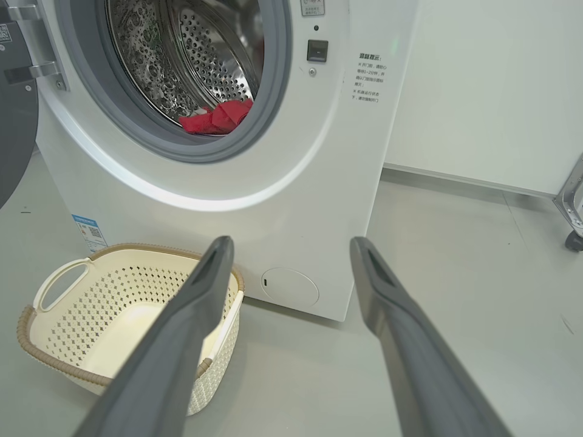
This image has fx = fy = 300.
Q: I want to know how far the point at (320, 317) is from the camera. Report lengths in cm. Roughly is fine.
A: ~57 centimeters
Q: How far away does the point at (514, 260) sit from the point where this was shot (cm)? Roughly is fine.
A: ~73 centimeters
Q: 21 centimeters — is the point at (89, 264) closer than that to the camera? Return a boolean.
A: false
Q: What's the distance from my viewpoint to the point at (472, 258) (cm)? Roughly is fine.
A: ~73 centimeters
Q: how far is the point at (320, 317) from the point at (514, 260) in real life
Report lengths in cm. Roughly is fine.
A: ~53 centimeters
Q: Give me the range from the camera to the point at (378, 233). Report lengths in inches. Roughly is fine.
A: ~31 inches
